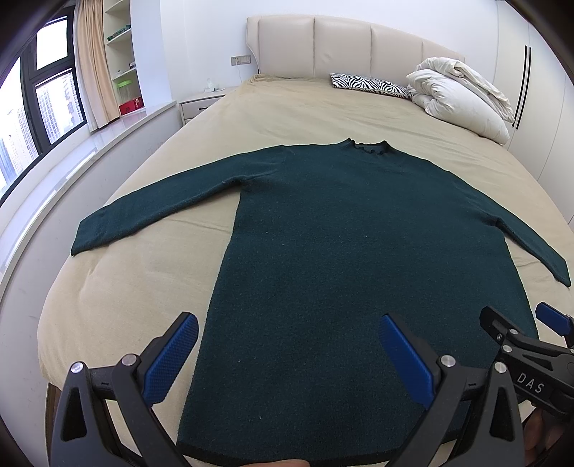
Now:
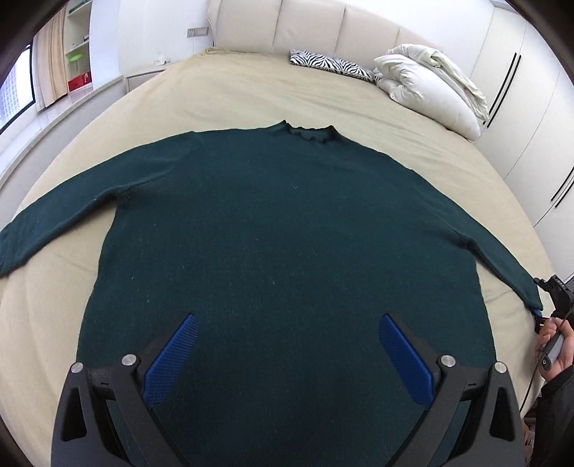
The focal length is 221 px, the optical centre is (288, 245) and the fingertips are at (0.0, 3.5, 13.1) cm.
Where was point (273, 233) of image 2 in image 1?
[362, 210]
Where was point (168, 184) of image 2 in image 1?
[279, 178]
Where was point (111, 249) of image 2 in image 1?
[245, 215]
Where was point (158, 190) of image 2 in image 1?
[274, 180]
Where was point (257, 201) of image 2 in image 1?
[347, 191]
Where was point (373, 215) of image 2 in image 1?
[425, 201]
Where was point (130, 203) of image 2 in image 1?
[252, 188]
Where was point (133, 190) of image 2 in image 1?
[255, 179]
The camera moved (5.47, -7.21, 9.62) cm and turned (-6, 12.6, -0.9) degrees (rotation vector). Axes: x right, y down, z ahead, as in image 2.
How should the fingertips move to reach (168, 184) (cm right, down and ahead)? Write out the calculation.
Match in image 1: (279, 178)
Lens distortion: too large to triangulate
Depth by eye ≈ 22.3 cm
Right of the camera ≈ -14.0 cm
Down from the camera ≈ -7.1 cm
Offset = (right, down, depth) - fingertips = (-14.0, -7.1, 22.3) - (0.0, 3.5, 13.1) = (-14.0, -10.6, 9.2) cm
Would closing now pinch that exact spot? no
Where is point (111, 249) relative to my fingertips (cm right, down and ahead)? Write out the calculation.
Match in image 1: (245, 215)
Lens distortion: too large to triangulate
Depth by eye ≈ 16.4 cm
Right of the camera ≈ -17.3 cm
Down from the camera ≈ 0.4 cm
Offset = (right, down, depth) - fingertips = (-17.3, 0.4, 16.4) - (0.0, 3.5, 13.1) = (-17.3, -3.1, 3.3) cm
Would closing now pinch that exact spot? no
